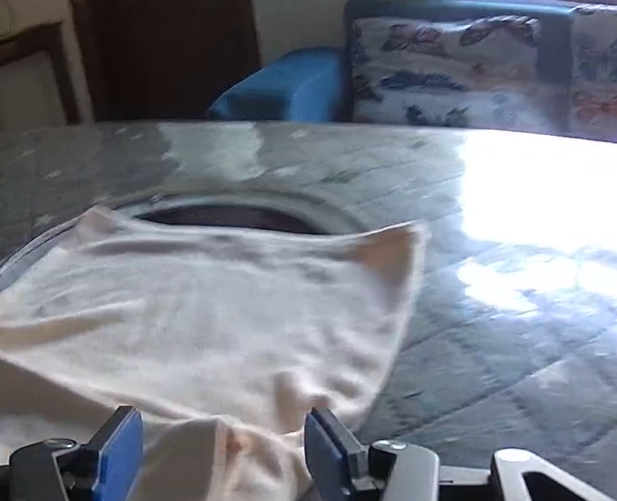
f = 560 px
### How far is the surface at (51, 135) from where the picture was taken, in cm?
around 74.9 cm

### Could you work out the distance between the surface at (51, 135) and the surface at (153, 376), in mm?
around 602 mm

